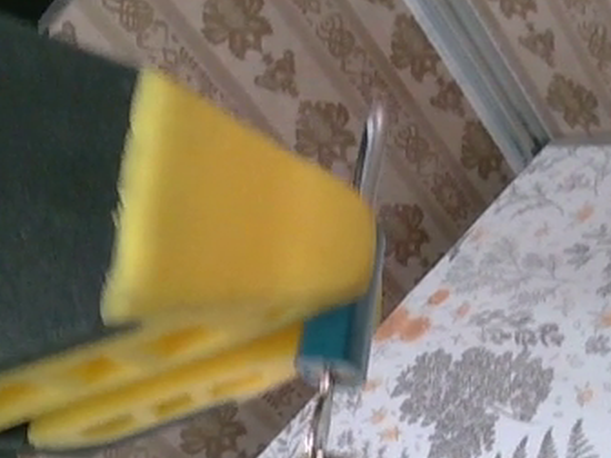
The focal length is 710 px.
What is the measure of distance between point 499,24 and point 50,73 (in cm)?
70.7

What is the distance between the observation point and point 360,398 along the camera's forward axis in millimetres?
602

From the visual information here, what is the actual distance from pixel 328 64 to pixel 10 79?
65.5 cm

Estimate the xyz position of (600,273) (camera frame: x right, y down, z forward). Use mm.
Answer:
(224, 33, 522)

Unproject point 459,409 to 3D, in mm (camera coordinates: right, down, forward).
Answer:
(113, 133, 507)

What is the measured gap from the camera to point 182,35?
668mm

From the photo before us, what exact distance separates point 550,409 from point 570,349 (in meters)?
0.05

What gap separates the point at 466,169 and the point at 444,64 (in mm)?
116

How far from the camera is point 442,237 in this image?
0.79 m

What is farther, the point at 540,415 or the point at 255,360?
the point at 540,415

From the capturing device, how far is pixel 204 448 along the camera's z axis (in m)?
0.70

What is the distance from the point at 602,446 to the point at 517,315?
0.16 metres

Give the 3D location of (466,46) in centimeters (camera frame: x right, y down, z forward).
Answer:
(17.0, -19.1, 75.5)

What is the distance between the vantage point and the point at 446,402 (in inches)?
20.63

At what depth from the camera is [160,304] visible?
0.264ft

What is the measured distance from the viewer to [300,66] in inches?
28.03

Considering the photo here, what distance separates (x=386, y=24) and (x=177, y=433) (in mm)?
461

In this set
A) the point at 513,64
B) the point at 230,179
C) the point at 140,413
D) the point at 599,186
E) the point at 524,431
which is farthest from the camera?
the point at 513,64

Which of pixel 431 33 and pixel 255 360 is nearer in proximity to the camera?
pixel 255 360

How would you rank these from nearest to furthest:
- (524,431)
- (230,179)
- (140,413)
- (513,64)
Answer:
(230,179), (140,413), (524,431), (513,64)

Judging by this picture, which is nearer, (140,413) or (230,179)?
(230,179)

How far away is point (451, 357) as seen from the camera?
564 mm

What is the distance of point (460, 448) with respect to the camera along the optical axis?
47.5 cm
